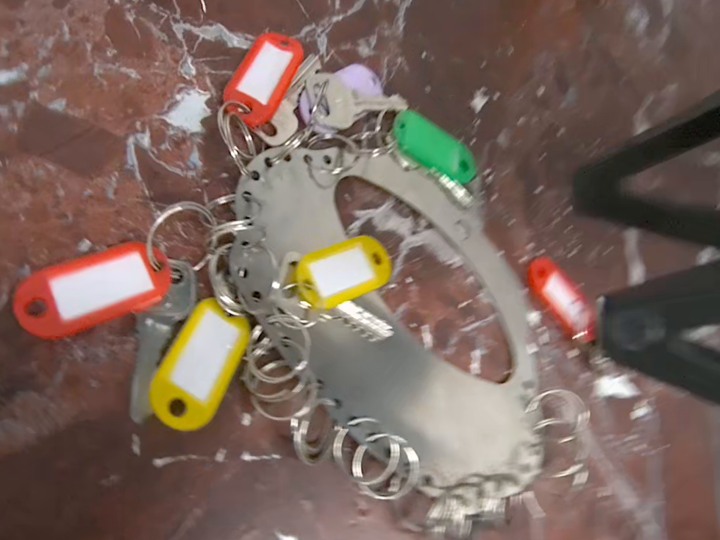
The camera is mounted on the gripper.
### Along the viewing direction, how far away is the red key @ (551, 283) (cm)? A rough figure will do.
The red key @ (551, 283) lies at roughly 25 cm from the camera.

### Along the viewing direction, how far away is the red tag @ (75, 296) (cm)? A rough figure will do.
The red tag @ (75, 296) lies at roughly 16 cm from the camera.

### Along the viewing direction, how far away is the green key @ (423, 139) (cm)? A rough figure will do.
The green key @ (423, 139) lies at roughly 24 cm from the camera.

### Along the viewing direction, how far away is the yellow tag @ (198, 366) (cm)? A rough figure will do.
The yellow tag @ (198, 366) lies at roughly 16 cm from the camera.

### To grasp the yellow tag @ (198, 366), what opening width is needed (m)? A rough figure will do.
Side to side, the width of the yellow tag @ (198, 366) is about 0.02 m.

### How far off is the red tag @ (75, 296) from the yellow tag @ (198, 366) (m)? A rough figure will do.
Measured point to point, the yellow tag @ (198, 366) and the red tag @ (75, 296) are 0.04 m apart.

